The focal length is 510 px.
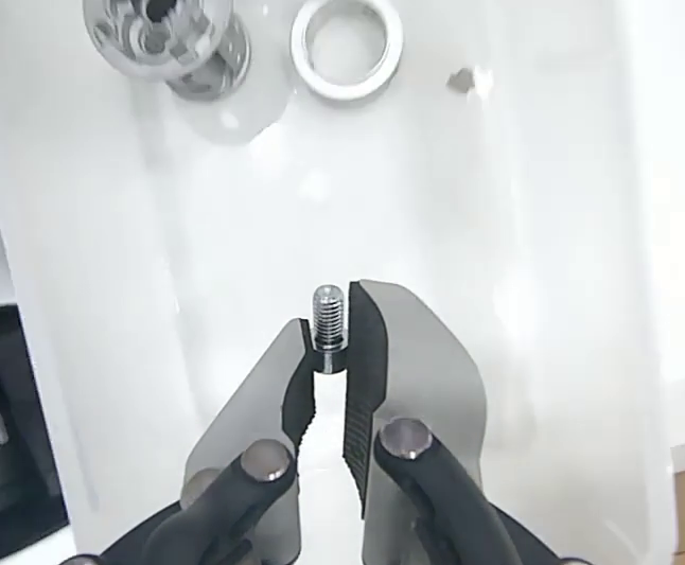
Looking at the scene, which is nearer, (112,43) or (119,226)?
(112,43)

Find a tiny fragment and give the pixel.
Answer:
(462,78)

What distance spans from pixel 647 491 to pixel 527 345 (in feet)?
0.307

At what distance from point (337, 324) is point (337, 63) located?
0.524 feet

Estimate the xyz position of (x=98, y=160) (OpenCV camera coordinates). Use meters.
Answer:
(-0.117, -0.058, 0.243)

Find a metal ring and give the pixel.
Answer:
(347, 42)

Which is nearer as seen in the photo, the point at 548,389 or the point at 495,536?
the point at 495,536

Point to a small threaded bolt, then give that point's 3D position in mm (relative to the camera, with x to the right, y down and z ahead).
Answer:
(329, 324), at (-4, 10, 118)

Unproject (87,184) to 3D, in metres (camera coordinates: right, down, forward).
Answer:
(-0.121, -0.045, 0.241)

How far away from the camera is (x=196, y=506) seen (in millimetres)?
76

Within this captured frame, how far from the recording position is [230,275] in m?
0.250

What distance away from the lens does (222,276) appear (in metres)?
0.250

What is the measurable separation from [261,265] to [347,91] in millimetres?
90

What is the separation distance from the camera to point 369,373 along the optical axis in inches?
4.11

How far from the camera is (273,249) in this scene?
0.247 meters

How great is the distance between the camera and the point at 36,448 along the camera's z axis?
1.857 feet

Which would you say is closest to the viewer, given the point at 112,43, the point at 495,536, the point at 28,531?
the point at 495,536

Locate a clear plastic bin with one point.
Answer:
[619,181]

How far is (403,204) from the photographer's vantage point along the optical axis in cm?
24.0

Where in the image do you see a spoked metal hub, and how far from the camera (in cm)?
(158, 2), 18.6 cm

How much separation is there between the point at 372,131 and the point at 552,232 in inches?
3.68

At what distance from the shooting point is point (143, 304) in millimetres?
254
